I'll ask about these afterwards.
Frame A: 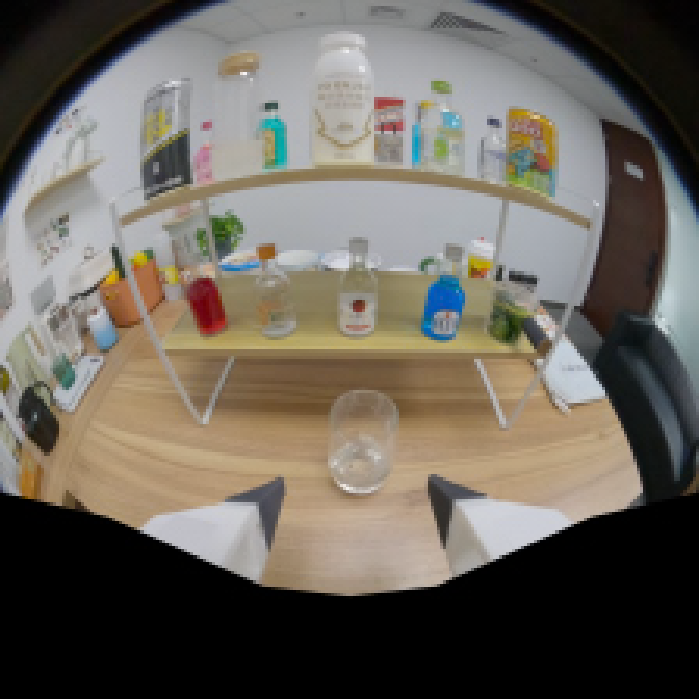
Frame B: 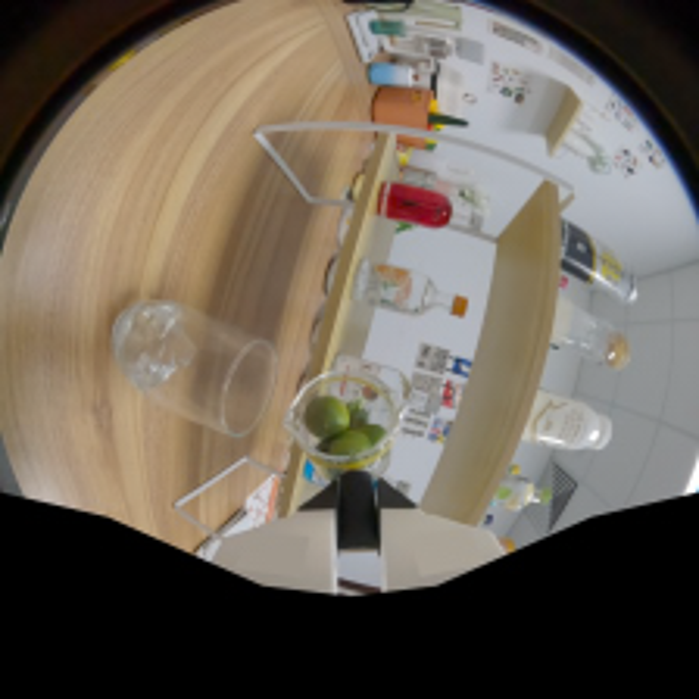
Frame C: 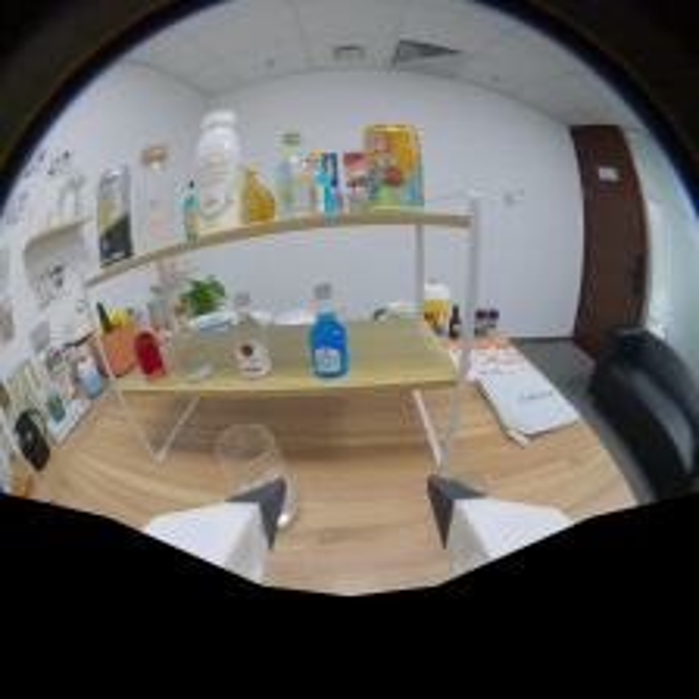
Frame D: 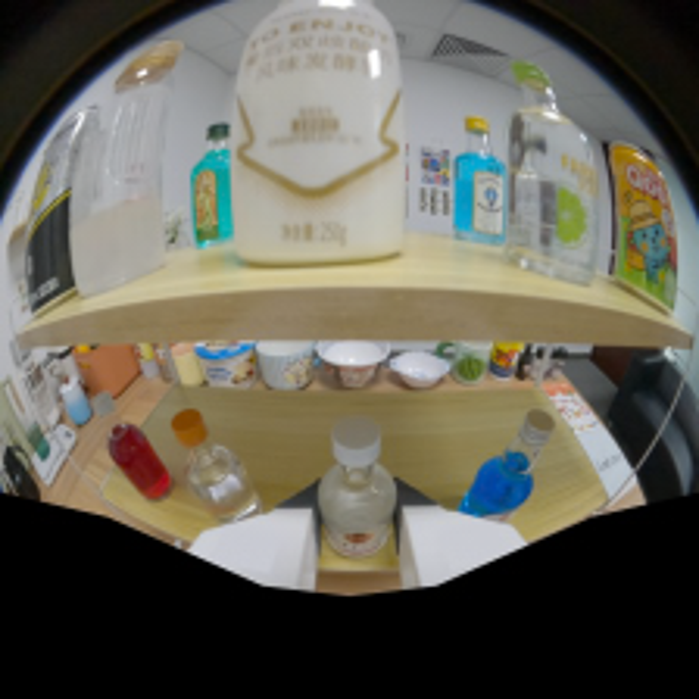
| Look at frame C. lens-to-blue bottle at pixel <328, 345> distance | 11 inches |
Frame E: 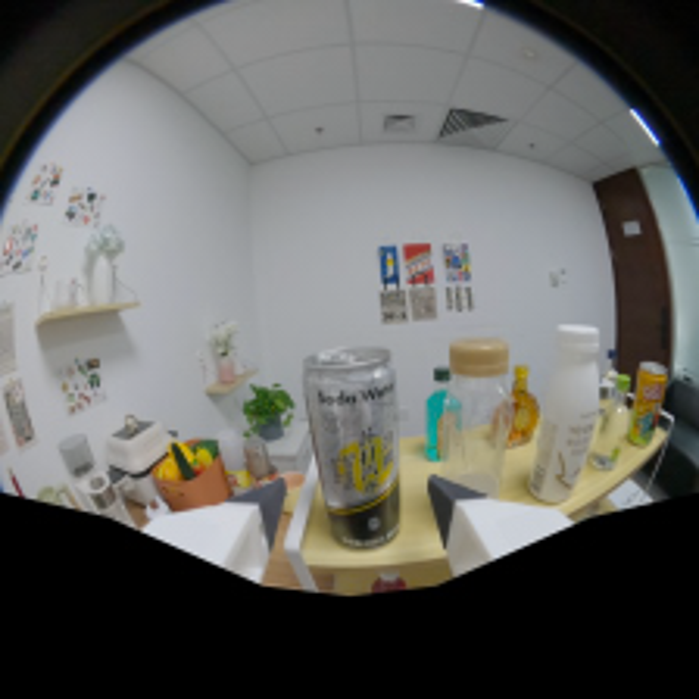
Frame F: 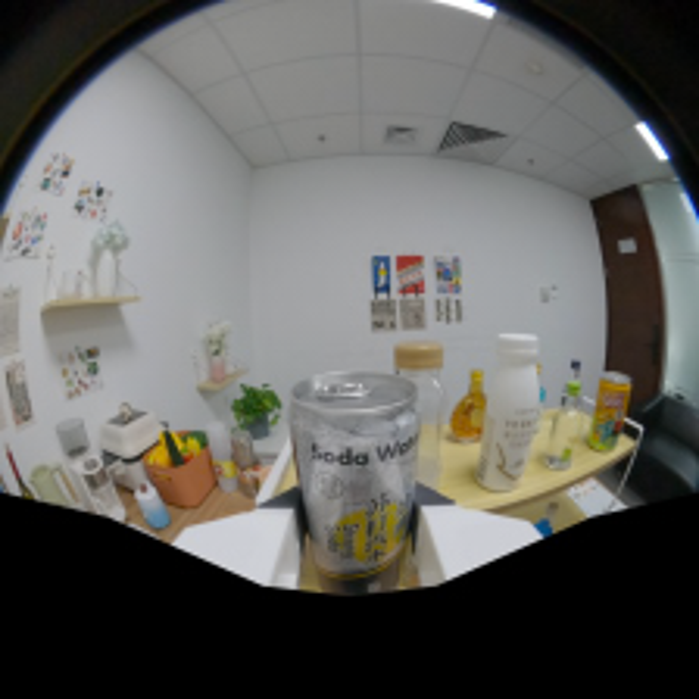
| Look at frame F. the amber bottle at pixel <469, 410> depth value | 12 inches |
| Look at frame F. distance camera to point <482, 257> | 75 inches |
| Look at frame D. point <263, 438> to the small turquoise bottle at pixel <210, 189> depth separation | 4 inches |
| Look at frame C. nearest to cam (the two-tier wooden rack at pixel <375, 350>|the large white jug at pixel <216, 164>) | The large white jug |
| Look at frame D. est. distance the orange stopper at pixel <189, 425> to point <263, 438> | 5 inches |
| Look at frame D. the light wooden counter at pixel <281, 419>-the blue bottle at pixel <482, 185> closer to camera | The blue bottle |
